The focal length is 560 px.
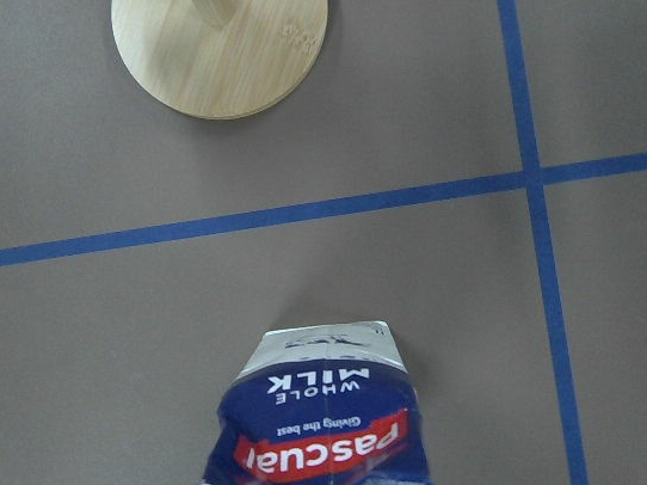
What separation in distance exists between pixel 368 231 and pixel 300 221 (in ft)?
0.135

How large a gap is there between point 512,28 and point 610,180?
4.19 inches

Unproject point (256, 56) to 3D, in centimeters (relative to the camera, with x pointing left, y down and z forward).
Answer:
(3.9, -10.8, 32.2)

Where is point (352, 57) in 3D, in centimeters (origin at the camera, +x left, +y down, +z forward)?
(-1.7, -11.1, 33.3)

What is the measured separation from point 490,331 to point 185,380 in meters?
0.185

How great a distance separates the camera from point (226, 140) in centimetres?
33.5

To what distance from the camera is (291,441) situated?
0.173 metres

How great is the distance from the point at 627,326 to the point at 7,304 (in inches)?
14.72

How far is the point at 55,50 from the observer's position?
0.338 m

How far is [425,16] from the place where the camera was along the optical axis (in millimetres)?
332

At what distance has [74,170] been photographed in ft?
1.109

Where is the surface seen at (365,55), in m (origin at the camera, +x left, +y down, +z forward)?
(-0.025, -0.112, 0.333)

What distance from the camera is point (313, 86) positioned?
334 millimetres

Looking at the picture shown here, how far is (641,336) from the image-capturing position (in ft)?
1.080

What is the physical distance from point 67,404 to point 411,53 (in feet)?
0.982

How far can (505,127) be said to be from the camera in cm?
33.1

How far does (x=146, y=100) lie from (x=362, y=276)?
170 millimetres

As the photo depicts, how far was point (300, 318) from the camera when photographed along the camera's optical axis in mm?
334
